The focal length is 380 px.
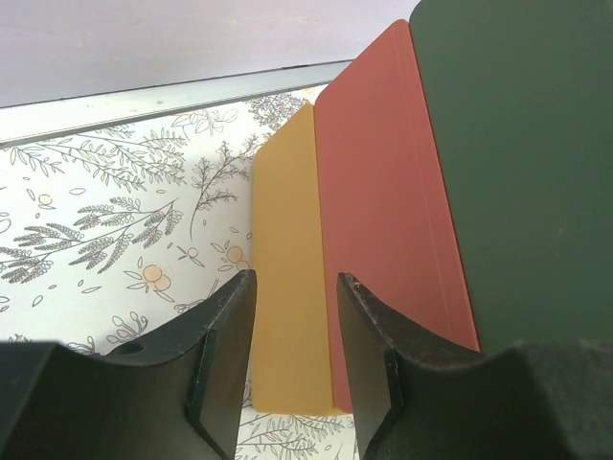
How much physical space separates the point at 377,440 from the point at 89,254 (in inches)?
7.20

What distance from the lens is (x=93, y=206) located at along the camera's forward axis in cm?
21.1

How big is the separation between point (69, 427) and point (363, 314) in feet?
0.237

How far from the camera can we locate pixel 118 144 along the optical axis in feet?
0.763

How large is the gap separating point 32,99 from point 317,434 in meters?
0.276

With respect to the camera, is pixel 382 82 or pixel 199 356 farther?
pixel 382 82

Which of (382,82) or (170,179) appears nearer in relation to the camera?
(382,82)

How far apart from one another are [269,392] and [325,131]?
150mm

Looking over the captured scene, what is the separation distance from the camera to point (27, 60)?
0.649 ft

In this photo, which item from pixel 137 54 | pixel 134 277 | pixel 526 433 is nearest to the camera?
pixel 526 433

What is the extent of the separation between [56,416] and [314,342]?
16.1 centimetres

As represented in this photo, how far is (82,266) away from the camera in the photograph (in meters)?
0.197

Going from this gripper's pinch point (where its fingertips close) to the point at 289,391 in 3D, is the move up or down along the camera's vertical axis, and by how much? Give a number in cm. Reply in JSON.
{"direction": "down", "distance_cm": 6.5}

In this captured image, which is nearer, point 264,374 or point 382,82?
point 382,82

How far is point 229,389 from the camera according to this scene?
0.316 feet

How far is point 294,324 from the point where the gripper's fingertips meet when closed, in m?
0.063

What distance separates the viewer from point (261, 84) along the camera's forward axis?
14.09 inches

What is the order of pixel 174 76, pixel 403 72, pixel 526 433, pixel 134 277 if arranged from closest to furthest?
pixel 526 433 → pixel 403 72 → pixel 134 277 → pixel 174 76

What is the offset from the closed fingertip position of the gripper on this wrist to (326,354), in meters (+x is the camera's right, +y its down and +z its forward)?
(0.014, 0.040, 0.031)

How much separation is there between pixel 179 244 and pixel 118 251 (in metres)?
0.037

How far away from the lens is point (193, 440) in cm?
7.0

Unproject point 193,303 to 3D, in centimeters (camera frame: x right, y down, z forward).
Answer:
(-6.4, 4.2, 22.9)

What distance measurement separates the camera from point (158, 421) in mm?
56

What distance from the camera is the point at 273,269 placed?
231 mm

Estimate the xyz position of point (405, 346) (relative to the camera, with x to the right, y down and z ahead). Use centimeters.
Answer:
(2.2, 2.3, 7.6)

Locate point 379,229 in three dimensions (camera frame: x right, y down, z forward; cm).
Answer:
(3.6, -0.2, 16.5)

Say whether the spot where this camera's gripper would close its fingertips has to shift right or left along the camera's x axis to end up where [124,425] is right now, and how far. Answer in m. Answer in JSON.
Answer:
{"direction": "left", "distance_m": 0.021}
